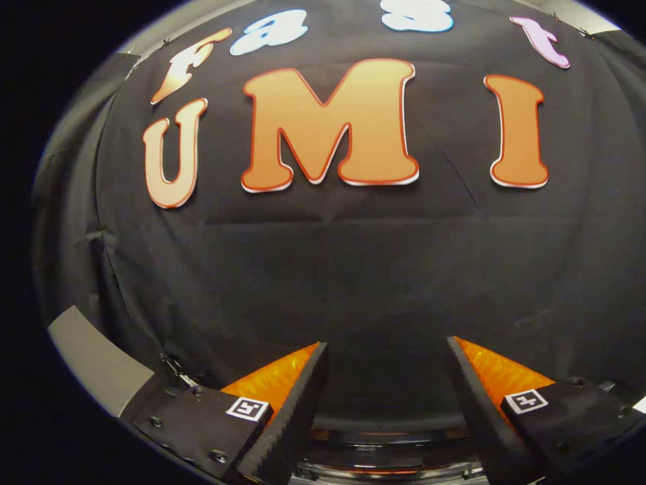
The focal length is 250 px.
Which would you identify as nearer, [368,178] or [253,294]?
[368,178]

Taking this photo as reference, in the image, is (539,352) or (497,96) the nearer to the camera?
(497,96)

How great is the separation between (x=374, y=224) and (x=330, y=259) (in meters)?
0.124

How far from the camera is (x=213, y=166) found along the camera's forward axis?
0.533m

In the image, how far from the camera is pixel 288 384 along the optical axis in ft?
0.327

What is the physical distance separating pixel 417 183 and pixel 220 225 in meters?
0.452

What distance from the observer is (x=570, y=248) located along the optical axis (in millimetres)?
368

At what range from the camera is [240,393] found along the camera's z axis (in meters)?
0.087

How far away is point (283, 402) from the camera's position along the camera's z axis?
0.083 meters

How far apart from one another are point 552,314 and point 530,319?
0.266 ft

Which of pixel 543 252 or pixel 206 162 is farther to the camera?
pixel 206 162

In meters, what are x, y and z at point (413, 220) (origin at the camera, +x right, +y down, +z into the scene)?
(0.172, -0.050, 0.447)

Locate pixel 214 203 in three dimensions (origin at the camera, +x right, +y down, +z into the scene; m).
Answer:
(-0.268, -0.105, 0.554)

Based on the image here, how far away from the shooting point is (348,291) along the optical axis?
517 millimetres

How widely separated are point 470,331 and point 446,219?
1.072 ft

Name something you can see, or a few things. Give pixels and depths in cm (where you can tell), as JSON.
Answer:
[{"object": "black cloth wall", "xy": [386, 266], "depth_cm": 48.2}, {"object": "washing machine", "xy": [386, 447]}]

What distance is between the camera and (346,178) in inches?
17.80

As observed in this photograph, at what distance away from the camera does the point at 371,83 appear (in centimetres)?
39.9
